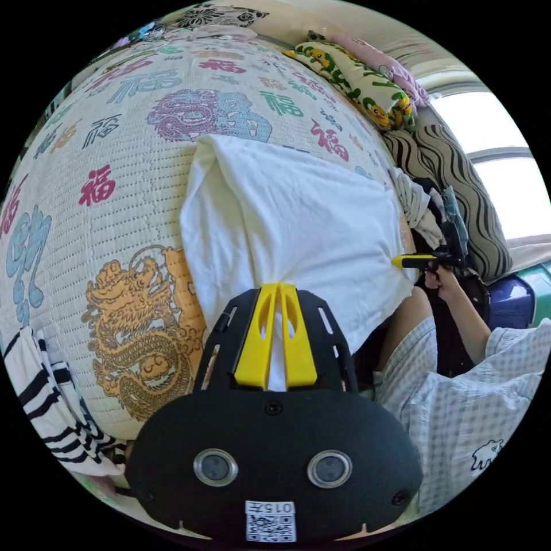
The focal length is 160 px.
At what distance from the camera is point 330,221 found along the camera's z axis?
0.22 meters

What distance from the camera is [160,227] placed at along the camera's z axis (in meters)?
0.12

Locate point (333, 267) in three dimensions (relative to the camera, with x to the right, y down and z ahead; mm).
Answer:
(80, -20, 225)

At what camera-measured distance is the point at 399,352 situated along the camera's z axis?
1.143 feet

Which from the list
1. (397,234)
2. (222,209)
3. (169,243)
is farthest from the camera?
(397,234)

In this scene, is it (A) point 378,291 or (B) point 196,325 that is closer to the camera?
(B) point 196,325

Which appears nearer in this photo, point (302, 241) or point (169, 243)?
point (169, 243)

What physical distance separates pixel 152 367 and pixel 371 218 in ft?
1.37

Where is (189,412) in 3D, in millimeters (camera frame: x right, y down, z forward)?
(-32, 47, 41)

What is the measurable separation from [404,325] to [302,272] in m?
0.42

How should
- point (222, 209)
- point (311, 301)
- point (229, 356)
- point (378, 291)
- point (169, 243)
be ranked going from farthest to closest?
point (378, 291), point (222, 209), point (169, 243), point (311, 301), point (229, 356)

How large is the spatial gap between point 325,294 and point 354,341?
112 millimetres

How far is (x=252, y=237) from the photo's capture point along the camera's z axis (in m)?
0.16

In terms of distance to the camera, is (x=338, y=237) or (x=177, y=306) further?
(x=338, y=237)

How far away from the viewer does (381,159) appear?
467mm

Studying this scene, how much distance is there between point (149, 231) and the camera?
11.5 cm

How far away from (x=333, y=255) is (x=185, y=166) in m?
0.22

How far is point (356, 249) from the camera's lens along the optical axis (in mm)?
251

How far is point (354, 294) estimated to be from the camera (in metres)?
0.25

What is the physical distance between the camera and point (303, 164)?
0.675 ft

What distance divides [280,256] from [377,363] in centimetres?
50.0

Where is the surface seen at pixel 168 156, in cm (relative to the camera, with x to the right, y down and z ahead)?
(-12.1, -13.5, 11.9)

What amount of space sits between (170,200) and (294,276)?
162mm
